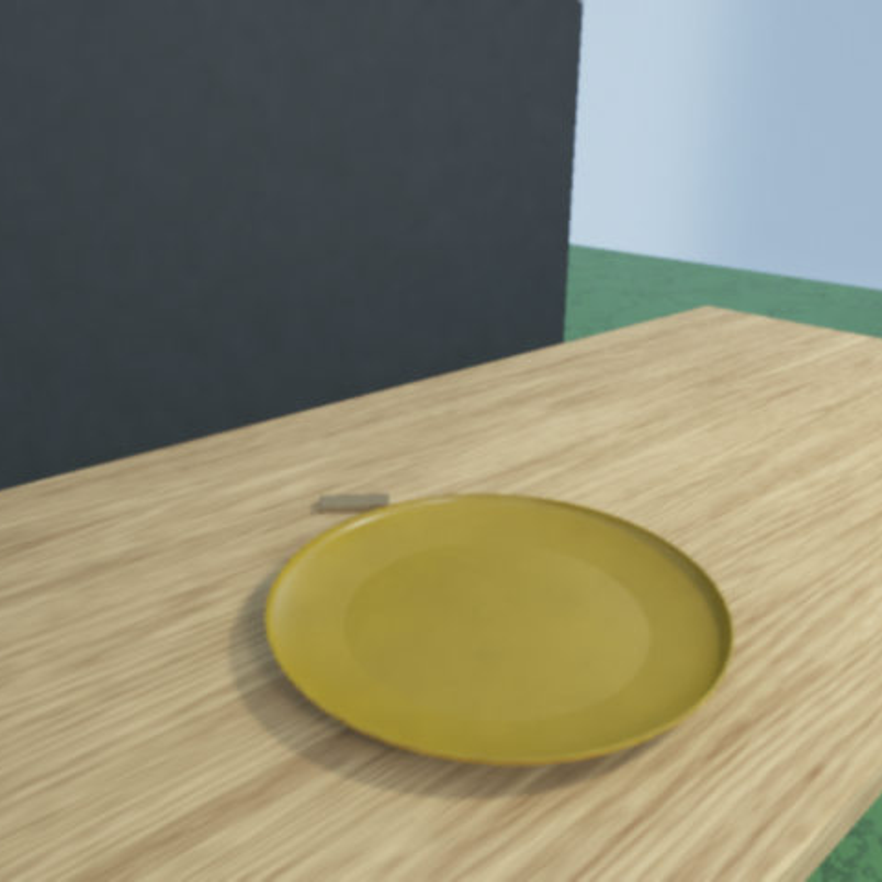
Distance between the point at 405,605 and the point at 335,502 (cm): 15 cm
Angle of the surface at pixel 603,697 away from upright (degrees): 86 deg
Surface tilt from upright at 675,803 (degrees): 90 deg
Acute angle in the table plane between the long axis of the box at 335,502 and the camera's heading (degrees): 86 deg
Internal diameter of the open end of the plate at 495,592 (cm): 27 cm
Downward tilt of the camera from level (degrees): 22 deg
